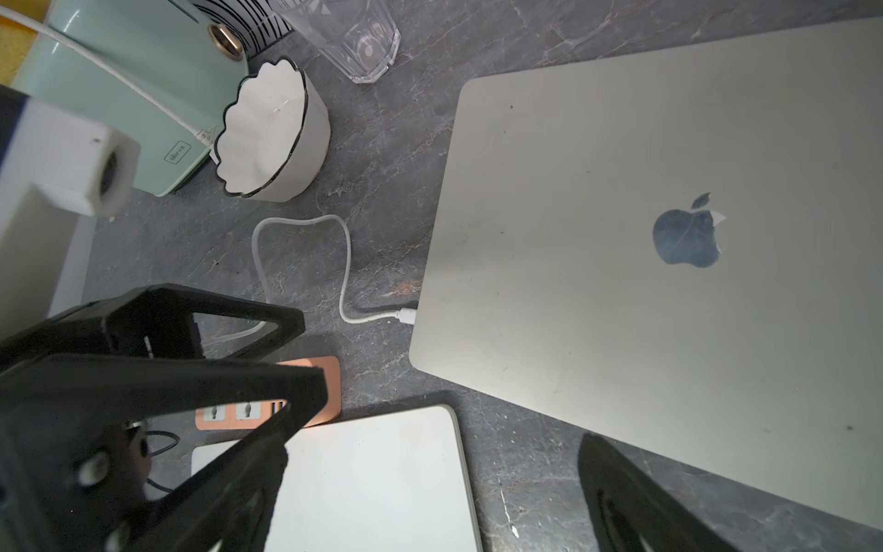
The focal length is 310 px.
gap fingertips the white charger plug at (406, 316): 5.7 in
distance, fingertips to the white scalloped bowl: 15.2 in
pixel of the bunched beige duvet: not in view
